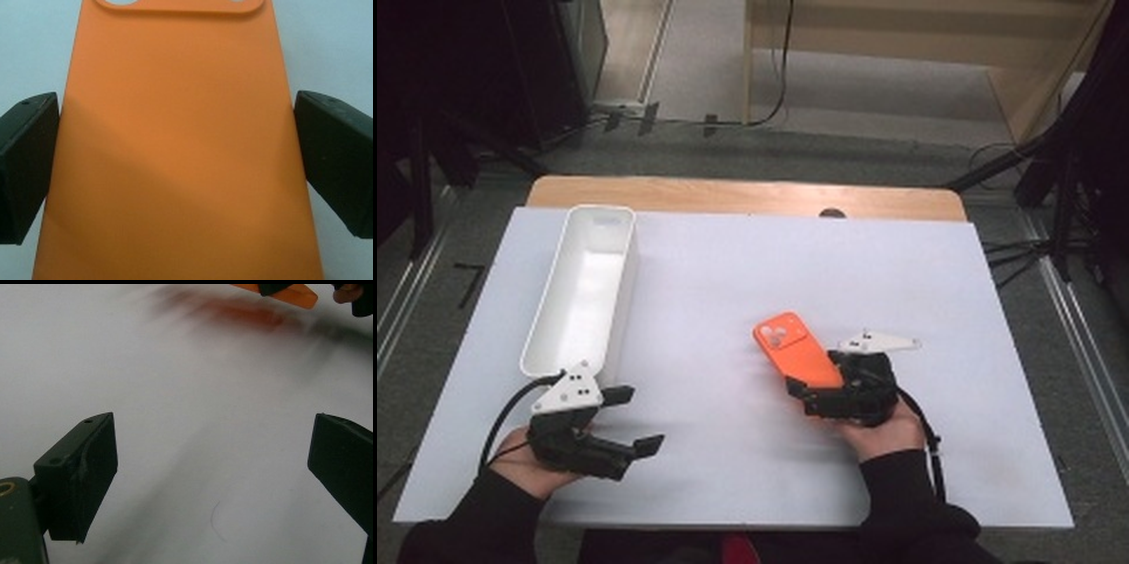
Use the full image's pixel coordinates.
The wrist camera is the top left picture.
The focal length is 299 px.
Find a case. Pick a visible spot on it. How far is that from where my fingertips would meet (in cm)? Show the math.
Where the fingertips would meet: at (177, 138), depth ≈ 11.2 cm
Case: at (180, 121), depth ≈ 8.0 cm
Ahead = object depth − fingertip depth = 8.0 − 11.2 = -3.2 cm
Right of the fingertips ≈ -0.2 cm
Down from the fingertips ≈ -0.7 cm
Distance = √(ahead² + right² + down²) = √((-3.2)² + (-0.2)² + (-0.7)²) = 3.3 cm
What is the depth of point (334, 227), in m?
0.11
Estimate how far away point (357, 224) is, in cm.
6.5
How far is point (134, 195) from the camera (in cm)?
7.2
